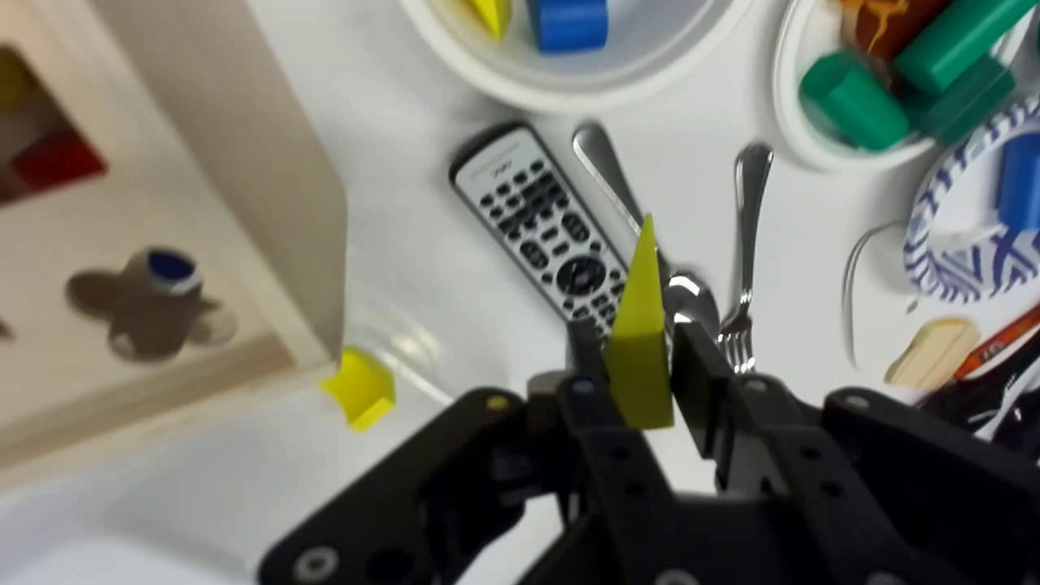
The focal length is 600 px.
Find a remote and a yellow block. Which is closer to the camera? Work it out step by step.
Remote: at (510, 184), depth ≈ 30.7 cm
Yellow block: at (637, 354), depth ≈ 16.0 cm
Compare the depths: 16.0 < 30.7
Closer: yellow block
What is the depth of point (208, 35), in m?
0.194
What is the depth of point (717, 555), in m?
0.083
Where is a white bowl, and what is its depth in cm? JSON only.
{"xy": [666, 31], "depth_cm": 25.7}
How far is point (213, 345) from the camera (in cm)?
19.3
